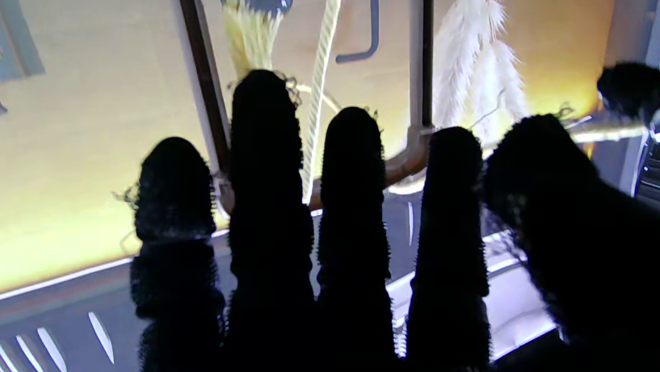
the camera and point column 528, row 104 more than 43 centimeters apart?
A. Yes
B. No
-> A
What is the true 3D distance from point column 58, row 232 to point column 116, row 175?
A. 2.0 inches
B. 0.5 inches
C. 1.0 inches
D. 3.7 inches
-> D
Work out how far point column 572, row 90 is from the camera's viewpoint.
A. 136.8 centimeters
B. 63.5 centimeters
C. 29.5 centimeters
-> B
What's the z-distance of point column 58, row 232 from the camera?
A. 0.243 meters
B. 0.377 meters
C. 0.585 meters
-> B
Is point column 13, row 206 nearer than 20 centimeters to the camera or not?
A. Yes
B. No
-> B
